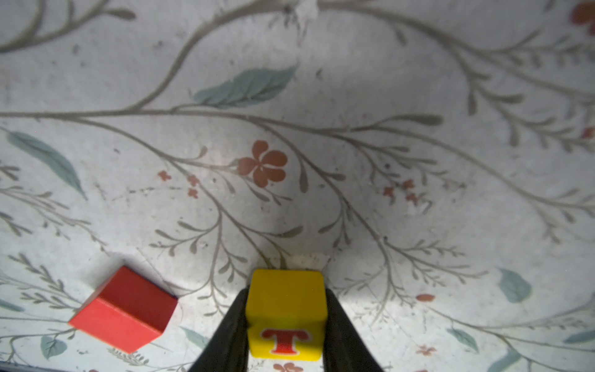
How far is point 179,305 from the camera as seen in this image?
0.10 m

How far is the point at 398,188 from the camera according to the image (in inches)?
2.75

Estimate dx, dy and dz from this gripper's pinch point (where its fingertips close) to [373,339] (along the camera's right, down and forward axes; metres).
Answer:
(0.048, 0.029, 0.018)

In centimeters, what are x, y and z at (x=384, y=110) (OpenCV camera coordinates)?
(2.7, -1.9, 5.9)

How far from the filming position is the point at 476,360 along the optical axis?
0.12 m

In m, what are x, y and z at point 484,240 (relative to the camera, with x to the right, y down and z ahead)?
(0.074, 0.020, 0.078)

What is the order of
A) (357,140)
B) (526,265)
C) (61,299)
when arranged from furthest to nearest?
1. (61,299)
2. (526,265)
3. (357,140)

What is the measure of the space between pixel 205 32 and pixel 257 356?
10.4 centimetres

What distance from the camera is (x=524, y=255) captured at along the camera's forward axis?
8.1 cm

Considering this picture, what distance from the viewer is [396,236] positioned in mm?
79

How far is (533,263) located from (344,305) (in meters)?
0.08

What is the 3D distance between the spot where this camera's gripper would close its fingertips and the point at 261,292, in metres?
0.02

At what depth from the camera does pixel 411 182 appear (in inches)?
2.70

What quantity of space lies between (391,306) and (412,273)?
0.073 feet

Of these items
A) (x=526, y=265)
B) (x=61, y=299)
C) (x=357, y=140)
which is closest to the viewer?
(x=357, y=140)

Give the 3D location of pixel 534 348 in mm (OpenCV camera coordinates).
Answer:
(130, 81, 110)

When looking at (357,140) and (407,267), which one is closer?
(357,140)

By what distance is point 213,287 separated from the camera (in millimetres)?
98

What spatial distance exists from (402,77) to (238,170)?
53 millimetres

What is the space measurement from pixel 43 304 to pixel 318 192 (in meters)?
0.16

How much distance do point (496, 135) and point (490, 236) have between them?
3.9 centimetres

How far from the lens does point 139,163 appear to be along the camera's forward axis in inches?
2.74

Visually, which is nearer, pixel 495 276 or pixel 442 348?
pixel 495 276

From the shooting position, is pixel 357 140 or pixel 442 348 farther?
pixel 442 348

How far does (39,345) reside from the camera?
0.13m

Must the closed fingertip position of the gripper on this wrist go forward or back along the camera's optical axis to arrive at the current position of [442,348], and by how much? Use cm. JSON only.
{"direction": "forward", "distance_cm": 1.9}

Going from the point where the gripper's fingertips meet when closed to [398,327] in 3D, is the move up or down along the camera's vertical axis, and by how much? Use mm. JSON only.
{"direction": "down", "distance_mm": 19}
